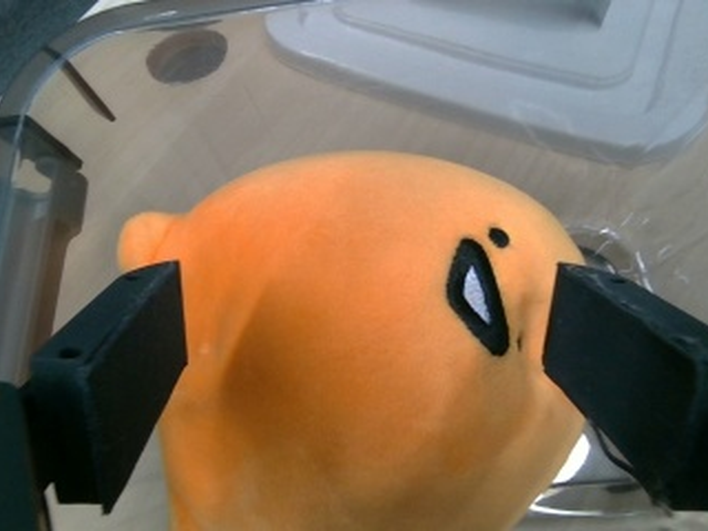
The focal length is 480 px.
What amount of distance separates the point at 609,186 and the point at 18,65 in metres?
1.356

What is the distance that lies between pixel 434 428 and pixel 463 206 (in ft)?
0.151

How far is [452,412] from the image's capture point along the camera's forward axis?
0.297 feet

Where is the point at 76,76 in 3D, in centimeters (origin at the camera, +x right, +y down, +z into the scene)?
(-17.2, -11.8, 28.4)

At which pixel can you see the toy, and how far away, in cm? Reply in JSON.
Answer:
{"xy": [352, 355], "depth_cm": 9.2}

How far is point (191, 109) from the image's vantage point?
270 mm

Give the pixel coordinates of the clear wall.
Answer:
(518, 67)

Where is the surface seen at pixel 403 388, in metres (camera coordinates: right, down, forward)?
(0.009, 0.023, 0.090)

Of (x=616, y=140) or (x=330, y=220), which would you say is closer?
(x=330, y=220)

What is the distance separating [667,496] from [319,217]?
74 millimetres

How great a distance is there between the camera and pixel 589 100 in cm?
26.4

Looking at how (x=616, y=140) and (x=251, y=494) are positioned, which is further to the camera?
(x=616, y=140)

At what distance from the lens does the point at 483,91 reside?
10.50 inches

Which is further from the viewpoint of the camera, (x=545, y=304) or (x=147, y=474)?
(x=147, y=474)

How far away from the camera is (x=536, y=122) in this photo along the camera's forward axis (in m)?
0.259

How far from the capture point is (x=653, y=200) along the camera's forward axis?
243 mm

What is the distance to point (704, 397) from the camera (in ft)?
0.212

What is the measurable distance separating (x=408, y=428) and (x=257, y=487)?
3.2 centimetres

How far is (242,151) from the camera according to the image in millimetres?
259
